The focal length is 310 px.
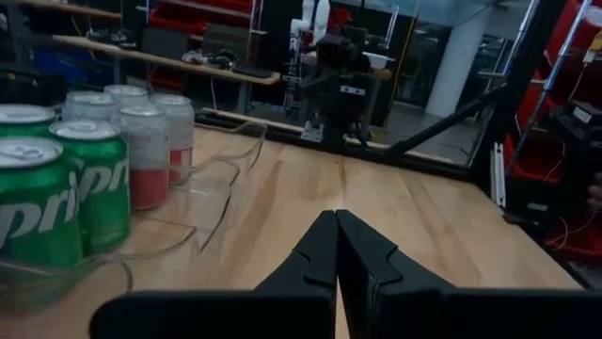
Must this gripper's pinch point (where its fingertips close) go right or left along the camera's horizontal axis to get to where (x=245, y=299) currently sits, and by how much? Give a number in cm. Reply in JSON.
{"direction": "left", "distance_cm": 1.7}

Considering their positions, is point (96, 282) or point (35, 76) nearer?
point (96, 282)

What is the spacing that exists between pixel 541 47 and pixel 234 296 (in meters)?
0.821

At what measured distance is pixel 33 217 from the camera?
218mm

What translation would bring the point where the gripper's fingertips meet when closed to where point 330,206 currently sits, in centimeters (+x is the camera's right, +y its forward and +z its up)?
(3.5, 39.0, -3.7)

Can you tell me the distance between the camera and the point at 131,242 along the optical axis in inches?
13.17

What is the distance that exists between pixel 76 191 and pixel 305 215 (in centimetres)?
28.9

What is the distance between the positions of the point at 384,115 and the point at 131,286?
162.67 inches

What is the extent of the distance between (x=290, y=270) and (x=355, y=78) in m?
0.517

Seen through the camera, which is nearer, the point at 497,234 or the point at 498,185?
the point at 497,234

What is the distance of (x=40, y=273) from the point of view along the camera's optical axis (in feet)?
0.780

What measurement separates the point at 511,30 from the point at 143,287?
5.264 meters

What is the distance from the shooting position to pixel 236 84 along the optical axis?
9.823ft

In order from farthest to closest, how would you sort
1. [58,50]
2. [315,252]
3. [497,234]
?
[58,50] > [497,234] > [315,252]

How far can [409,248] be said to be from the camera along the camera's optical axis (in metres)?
0.429

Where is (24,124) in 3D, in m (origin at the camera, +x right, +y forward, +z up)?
(-0.247, 0.267, 0.042)

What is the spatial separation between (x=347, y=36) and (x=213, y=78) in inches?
103.93

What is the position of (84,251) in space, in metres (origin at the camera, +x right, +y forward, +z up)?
(-0.208, 0.286, -0.075)

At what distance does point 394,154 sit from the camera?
2.493ft

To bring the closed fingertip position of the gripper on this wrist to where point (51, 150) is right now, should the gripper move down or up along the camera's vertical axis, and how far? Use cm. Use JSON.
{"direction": "up", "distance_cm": 3.6}

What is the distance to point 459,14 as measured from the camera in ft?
13.609

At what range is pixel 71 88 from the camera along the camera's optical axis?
2309 mm

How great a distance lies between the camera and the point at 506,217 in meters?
0.581

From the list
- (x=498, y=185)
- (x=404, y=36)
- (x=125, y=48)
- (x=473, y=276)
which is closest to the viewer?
(x=473, y=276)

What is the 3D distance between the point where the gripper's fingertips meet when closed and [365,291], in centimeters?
4.3

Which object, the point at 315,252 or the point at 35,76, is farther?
the point at 35,76

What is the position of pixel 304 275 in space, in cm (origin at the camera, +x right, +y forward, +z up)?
(0.0, 6.2, -2.1)
